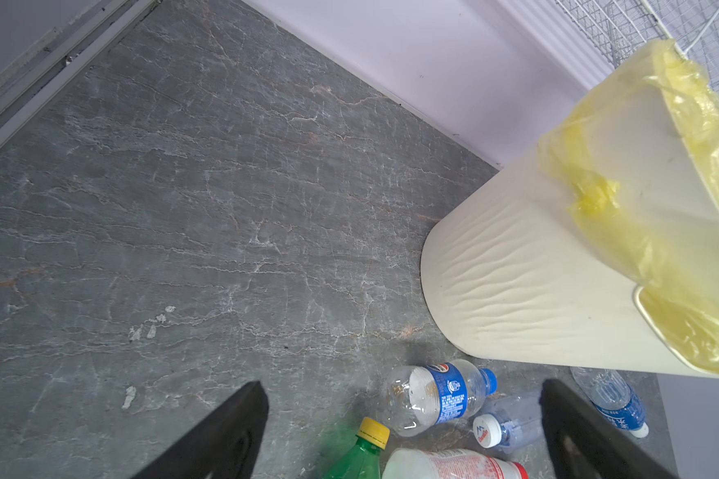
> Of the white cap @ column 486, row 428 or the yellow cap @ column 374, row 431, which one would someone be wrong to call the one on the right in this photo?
the yellow cap
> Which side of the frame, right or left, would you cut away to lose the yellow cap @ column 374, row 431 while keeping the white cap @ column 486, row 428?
left
